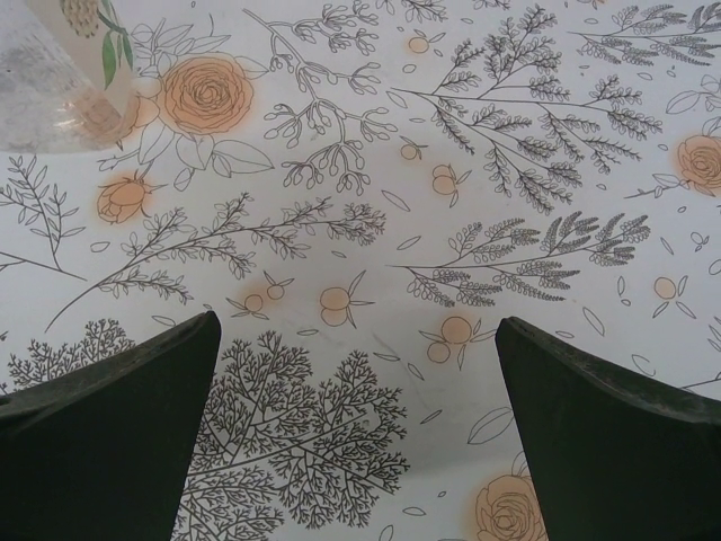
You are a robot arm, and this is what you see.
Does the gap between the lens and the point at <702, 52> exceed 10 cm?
yes
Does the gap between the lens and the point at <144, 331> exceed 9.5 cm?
yes
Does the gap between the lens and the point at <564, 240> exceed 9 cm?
yes
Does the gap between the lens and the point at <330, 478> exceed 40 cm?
no
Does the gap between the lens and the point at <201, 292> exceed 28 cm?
no
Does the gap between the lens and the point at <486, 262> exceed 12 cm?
yes
